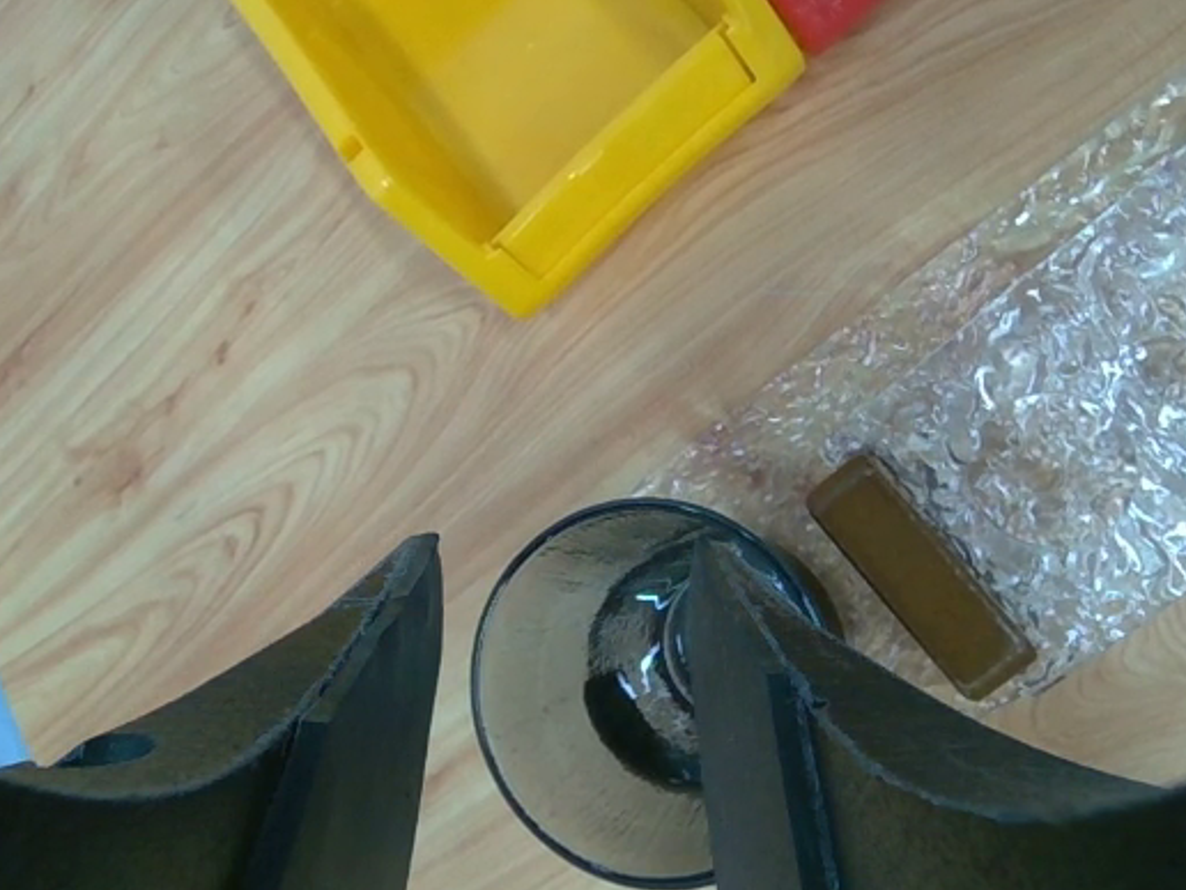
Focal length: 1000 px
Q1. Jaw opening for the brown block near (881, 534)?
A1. Approx. 0.7 inches

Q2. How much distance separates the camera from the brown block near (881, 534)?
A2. Approx. 8.9 inches

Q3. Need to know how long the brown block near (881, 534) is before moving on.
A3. Approx. 2.3 inches

